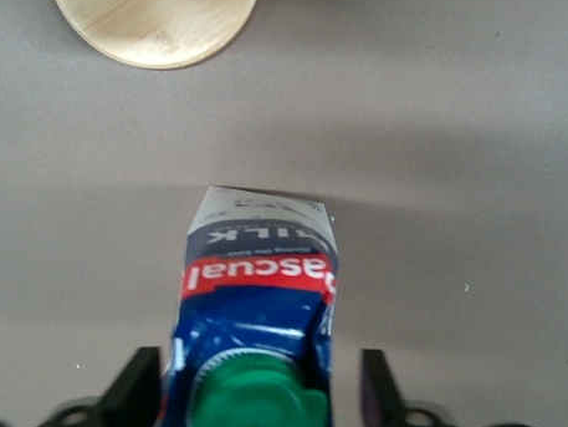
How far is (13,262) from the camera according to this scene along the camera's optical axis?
0.325 metres

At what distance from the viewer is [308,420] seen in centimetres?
12.4

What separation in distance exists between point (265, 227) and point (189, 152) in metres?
0.141

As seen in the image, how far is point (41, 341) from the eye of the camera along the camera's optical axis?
33.9cm

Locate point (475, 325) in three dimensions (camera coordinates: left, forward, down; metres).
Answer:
(-0.132, 0.330, 0.077)

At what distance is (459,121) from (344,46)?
0.085 meters

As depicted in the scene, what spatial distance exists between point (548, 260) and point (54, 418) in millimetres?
309

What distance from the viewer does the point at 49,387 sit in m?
0.347

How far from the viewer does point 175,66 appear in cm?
28.7

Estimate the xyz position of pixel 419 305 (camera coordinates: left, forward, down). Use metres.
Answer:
(-0.092, 0.327, 0.063)

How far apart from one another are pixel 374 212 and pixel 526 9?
0.152m

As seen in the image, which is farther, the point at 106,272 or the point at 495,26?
the point at 106,272

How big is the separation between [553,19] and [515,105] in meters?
0.054

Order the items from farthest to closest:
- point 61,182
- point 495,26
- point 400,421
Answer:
point 61,182 > point 495,26 > point 400,421

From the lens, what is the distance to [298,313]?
0.132 metres

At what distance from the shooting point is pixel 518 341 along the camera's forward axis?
33.2cm

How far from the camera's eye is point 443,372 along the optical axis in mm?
339

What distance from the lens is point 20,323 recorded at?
33.6 cm

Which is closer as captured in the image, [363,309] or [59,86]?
[59,86]

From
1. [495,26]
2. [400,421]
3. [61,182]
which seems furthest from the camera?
[61,182]

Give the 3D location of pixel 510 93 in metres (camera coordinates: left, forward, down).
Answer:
(-0.140, 0.295, -0.074)

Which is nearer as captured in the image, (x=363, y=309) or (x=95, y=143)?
(x=95, y=143)

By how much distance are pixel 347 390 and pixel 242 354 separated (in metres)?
0.243
